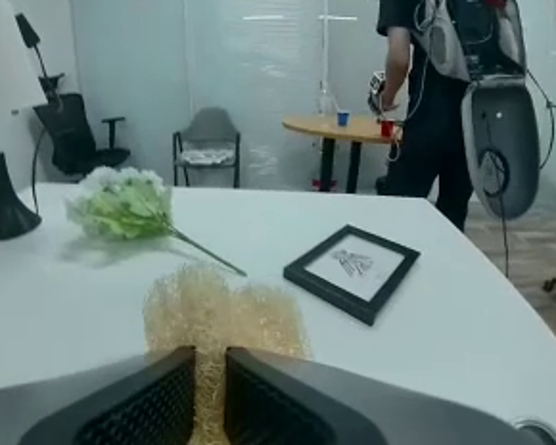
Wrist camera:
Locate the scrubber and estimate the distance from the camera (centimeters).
(221,317), 11.3 centimetres

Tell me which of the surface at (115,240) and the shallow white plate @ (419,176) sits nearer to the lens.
not found

